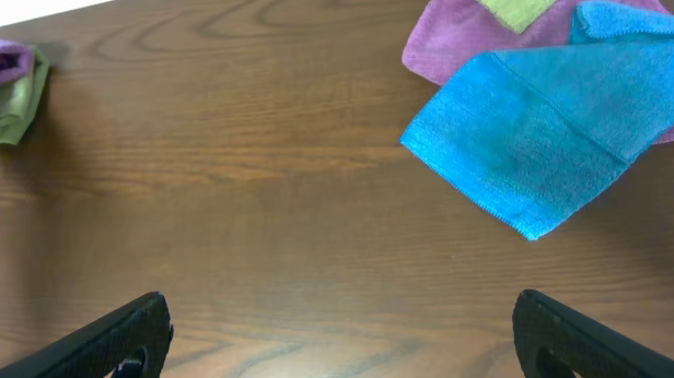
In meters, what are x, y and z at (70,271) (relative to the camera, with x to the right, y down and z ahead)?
(-0.330, 0.102, 0.435)

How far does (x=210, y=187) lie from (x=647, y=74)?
0.455m

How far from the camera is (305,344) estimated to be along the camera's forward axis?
34.8 cm

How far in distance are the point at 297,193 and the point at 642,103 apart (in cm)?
33.9

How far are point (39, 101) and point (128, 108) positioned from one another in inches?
6.90

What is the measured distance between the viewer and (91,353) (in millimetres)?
66

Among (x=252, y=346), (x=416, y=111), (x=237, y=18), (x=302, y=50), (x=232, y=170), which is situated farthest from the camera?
(x=237, y=18)

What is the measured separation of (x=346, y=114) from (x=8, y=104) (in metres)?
0.494

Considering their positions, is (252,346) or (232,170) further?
(232,170)

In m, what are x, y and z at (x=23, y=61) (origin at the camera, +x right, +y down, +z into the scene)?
(-0.456, -0.186, 0.511)

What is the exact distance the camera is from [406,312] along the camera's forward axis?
0.336 meters

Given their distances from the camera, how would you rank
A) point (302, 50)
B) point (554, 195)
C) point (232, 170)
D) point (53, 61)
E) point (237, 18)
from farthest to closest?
point (53, 61) > point (237, 18) > point (302, 50) > point (232, 170) > point (554, 195)

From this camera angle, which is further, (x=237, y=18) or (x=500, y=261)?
(x=237, y=18)

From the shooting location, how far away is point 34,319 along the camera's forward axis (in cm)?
42.6

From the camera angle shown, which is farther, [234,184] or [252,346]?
[234,184]

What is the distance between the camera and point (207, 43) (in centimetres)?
50.5

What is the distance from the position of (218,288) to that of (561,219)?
0.351m

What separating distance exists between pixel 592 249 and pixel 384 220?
7.46 inches

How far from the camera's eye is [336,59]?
445 mm

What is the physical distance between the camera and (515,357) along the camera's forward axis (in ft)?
1.004

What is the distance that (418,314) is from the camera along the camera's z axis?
334mm

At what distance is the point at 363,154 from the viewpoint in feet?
1.301

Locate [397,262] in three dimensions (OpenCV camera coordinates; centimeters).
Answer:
(6.0, 7.3, 35.2)
